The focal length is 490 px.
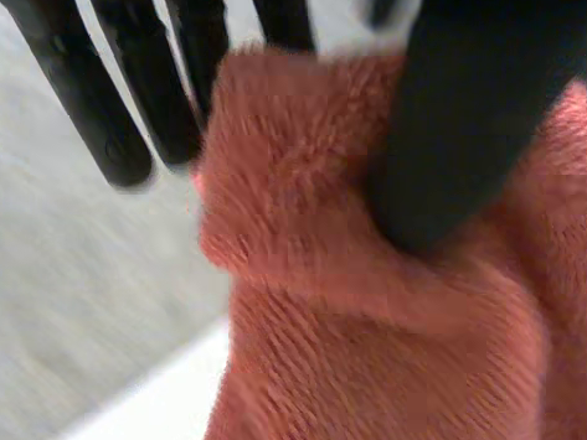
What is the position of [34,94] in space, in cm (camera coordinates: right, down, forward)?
(-37.2, -18.0, 67.2)

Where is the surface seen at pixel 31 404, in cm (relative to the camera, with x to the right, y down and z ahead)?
(-34.5, 24.4, 63.2)

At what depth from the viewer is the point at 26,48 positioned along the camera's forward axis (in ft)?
2.200

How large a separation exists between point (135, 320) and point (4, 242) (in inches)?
8.41

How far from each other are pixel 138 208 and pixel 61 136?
15.3cm

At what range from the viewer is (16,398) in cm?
62.4

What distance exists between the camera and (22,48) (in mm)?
668

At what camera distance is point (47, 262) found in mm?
661

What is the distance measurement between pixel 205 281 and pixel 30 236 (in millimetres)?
273

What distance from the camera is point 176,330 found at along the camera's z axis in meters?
0.759

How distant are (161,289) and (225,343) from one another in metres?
0.130

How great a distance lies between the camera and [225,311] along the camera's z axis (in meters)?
0.811

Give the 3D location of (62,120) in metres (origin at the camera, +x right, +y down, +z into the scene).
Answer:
(-0.339, -0.146, 0.691)

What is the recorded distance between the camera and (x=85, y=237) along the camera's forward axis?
0.694 m

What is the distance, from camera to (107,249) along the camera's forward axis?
2.329 feet

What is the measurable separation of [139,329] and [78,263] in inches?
5.26

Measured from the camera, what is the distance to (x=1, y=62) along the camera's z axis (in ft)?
2.134

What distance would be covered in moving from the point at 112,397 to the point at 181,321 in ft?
0.477
